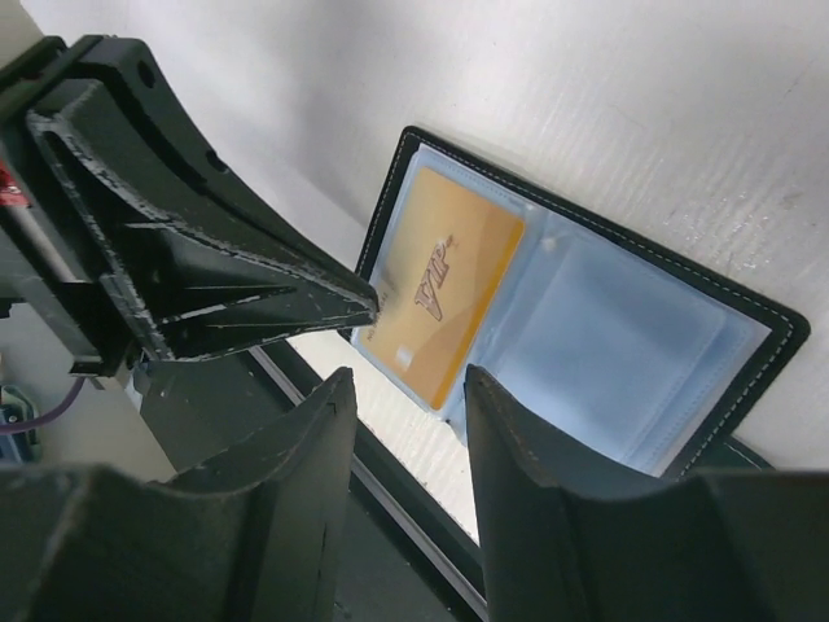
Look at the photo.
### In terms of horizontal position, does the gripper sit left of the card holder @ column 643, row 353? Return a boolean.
true

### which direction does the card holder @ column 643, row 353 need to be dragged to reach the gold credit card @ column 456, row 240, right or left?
left

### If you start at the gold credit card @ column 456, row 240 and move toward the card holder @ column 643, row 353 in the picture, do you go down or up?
down

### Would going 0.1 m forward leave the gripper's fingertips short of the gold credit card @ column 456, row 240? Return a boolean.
false

